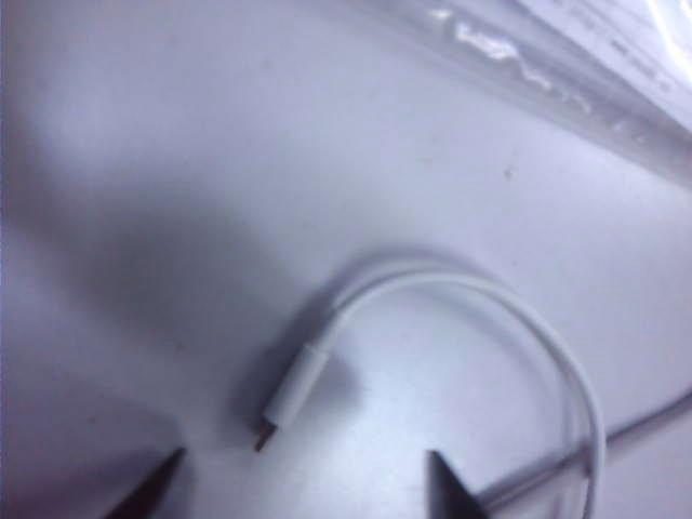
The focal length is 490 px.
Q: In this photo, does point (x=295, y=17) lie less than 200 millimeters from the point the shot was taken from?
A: Yes
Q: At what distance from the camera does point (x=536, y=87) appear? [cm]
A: ~12.5 centimeters
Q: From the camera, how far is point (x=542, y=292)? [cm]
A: ~13.6 centimeters
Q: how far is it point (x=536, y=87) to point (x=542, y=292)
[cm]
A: ~5.4 centimeters
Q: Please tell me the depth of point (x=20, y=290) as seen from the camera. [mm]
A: ~93 millimeters
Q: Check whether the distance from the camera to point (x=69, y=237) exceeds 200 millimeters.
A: No
